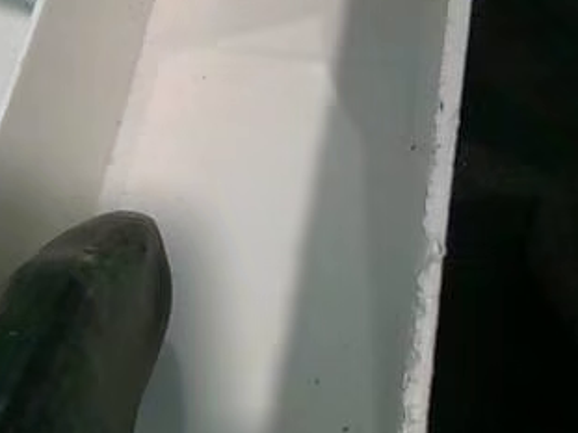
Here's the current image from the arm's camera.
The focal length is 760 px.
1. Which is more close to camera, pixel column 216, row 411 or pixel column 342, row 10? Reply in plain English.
Going with pixel column 216, row 411.
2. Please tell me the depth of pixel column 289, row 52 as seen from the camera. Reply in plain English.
The camera is 120 millimetres from pixel column 289, row 52.
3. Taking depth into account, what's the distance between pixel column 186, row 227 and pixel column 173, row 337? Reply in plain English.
Straight line: 16 millimetres.
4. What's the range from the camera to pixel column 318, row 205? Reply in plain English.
It's roughly 106 millimetres from the lens.
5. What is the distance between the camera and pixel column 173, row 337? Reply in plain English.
I'd say 99 millimetres.
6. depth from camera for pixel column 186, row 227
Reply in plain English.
Roughly 107 millimetres.
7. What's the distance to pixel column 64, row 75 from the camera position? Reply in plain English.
I'd estimate 114 millimetres.
